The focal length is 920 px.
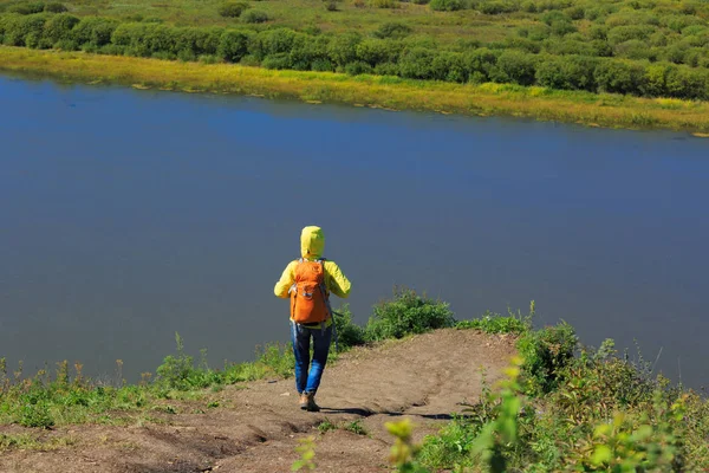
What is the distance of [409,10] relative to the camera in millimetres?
58344

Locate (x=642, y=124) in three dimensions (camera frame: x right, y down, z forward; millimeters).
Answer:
(9546, -3705, 30406)

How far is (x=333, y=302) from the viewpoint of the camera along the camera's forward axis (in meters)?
13.3

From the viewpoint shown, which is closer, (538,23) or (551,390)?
(551,390)

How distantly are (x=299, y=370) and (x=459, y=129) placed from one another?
20146mm

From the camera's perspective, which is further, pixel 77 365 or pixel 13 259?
pixel 13 259

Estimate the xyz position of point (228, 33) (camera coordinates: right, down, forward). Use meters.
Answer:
(-5.22, -8.41, 38.03)

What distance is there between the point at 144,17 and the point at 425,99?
62.5 ft

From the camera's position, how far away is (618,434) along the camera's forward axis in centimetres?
330

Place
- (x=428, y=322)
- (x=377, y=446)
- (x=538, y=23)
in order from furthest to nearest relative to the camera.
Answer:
1. (x=538, y=23)
2. (x=428, y=322)
3. (x=377, y=446)

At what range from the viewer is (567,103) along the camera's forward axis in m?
32.4

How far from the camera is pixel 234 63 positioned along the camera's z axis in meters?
37.2

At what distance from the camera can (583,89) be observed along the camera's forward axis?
34.6m

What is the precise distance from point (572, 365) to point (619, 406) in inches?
86.2

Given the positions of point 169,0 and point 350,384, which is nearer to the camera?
point 350,384

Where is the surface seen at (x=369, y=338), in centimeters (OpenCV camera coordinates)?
(18, 122, 1092)

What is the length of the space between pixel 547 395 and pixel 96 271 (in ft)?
24.4

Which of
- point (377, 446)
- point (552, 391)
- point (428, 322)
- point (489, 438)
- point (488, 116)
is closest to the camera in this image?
point (489, 438)

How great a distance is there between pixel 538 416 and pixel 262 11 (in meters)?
46.2

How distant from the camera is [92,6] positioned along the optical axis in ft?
169

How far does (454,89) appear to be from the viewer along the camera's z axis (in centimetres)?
3378

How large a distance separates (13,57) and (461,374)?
1242 inches

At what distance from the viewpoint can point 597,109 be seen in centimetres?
3161
